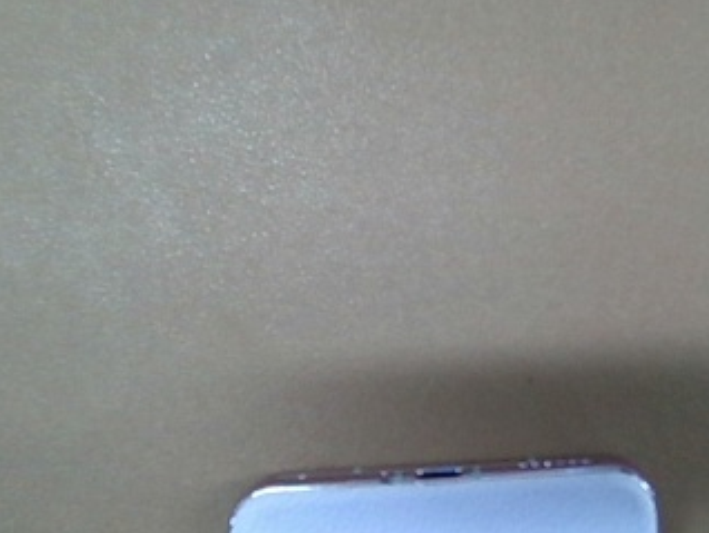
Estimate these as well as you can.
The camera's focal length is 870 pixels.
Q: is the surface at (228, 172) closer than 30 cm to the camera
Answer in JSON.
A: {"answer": true}
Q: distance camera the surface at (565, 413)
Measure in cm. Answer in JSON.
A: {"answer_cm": 15.8}
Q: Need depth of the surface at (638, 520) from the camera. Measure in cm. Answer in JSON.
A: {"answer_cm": 13.8}
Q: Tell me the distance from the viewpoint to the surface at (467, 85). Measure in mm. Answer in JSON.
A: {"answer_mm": 163}
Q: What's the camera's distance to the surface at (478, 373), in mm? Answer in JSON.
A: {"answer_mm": 161}
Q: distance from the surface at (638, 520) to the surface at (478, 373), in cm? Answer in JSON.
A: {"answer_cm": 4.0}
